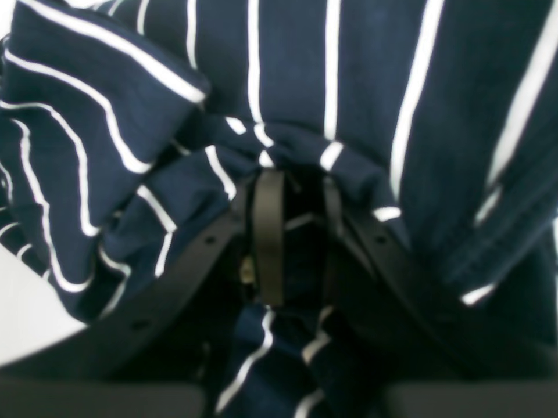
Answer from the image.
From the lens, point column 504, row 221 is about 8.0 cm away.
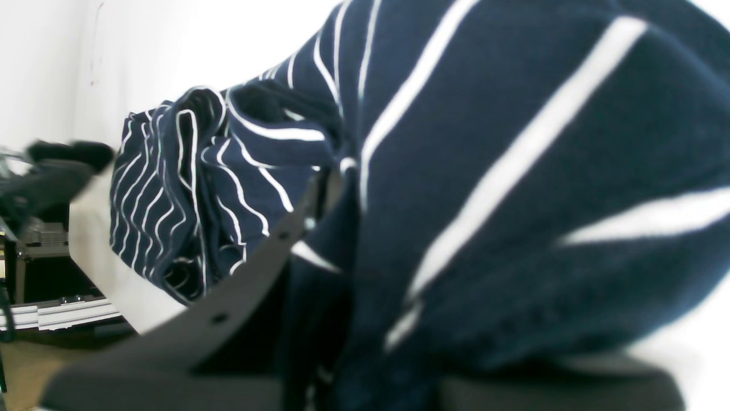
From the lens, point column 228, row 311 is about 5.6 cm away.
